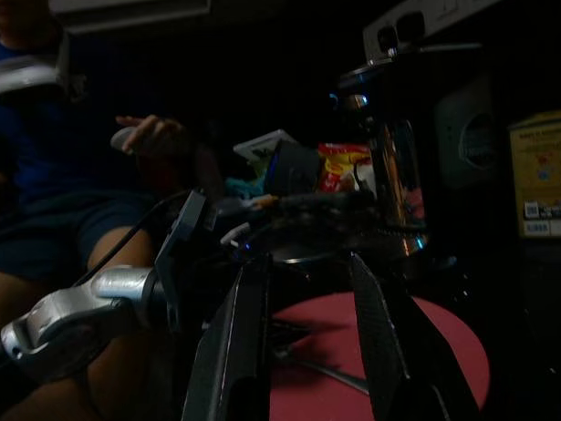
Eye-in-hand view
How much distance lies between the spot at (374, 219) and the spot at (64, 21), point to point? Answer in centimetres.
~103.9cm
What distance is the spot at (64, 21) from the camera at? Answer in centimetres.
~105.1cm
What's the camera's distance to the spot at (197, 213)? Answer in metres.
~0.303m
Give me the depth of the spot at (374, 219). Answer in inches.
~25.9in
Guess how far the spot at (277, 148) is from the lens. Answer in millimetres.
~882mm
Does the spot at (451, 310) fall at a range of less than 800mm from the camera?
yep
